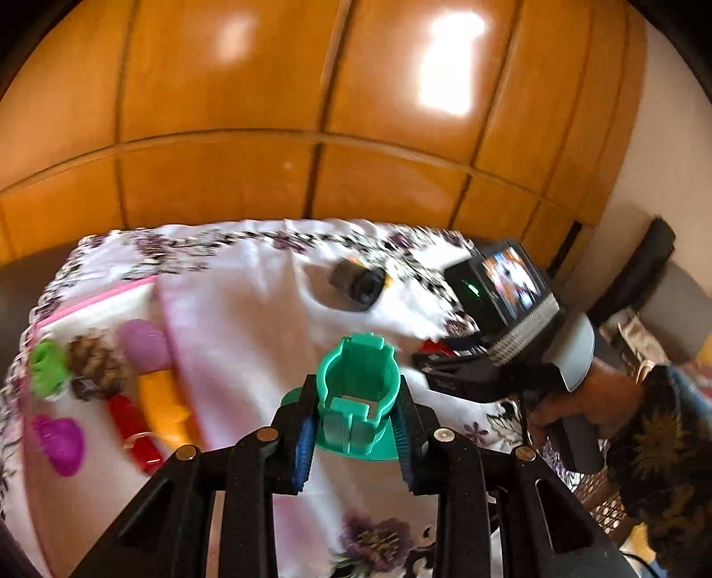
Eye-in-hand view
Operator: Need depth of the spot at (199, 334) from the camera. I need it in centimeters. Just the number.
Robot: 24.3
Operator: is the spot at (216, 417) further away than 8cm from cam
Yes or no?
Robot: Yes
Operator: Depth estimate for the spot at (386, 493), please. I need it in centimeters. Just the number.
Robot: 17.5
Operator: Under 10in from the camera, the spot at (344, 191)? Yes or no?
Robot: No
